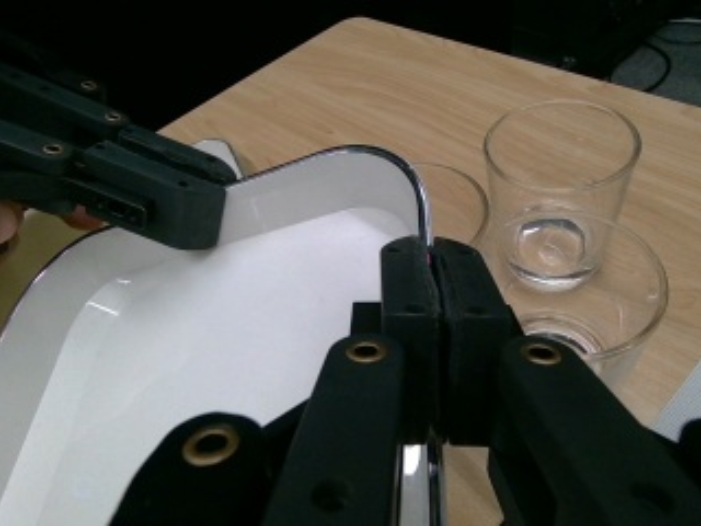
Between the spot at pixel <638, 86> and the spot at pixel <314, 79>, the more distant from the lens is the spot at pixel <638, 86>.
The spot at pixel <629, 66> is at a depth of 140.4 centimeters.
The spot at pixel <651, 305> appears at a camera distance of 16.6 centimeters.
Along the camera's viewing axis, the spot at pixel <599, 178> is 25.8 centimeters out.
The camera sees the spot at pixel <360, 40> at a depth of 54.0 centimeters.
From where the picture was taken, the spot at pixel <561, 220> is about 20.0 centimeters away.
